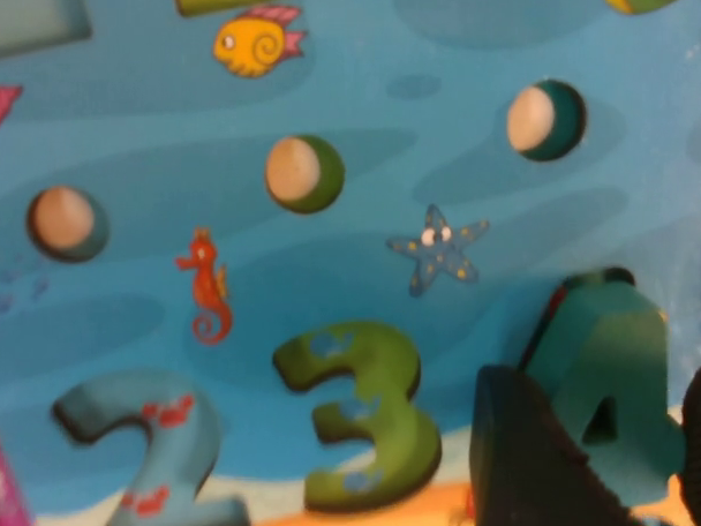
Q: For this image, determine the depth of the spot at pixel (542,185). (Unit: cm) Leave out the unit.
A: 11.4
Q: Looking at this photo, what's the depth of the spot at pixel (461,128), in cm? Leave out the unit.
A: 11.1
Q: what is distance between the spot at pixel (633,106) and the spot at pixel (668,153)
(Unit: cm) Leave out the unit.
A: 1.0
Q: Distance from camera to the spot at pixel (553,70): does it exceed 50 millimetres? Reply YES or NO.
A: YES
